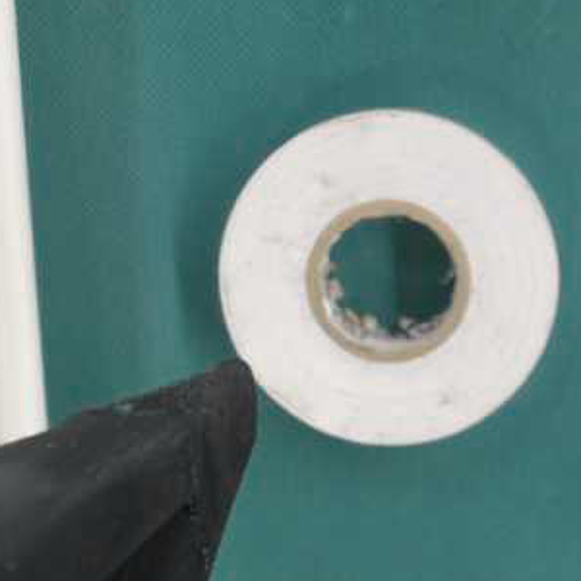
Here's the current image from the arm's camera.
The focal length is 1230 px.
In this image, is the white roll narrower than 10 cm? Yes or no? yes
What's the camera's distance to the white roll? ~28.3 cm
